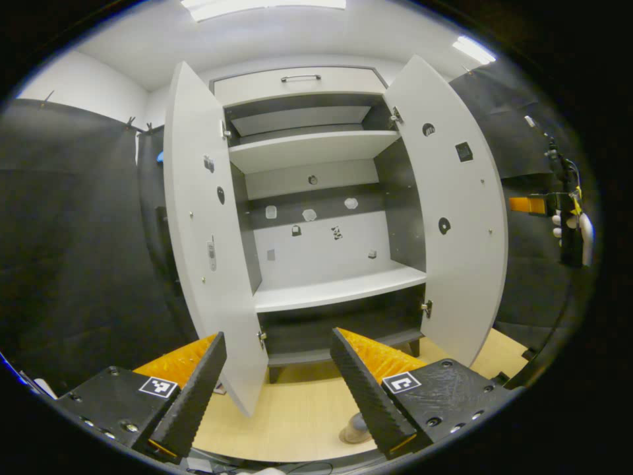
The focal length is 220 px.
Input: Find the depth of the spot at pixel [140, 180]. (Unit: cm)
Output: Roughly 74.7cm from the viewpoint.
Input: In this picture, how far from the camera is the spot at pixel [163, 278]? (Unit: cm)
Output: The spot at pixel [163, 278] sits about 84.1cm away.
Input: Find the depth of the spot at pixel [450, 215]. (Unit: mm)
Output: Close to 377mm.
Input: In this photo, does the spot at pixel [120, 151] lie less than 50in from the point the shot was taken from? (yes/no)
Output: Yes
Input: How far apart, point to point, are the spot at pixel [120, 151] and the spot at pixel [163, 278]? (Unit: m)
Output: 0.779m or so.
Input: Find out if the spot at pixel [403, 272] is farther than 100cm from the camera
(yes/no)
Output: No
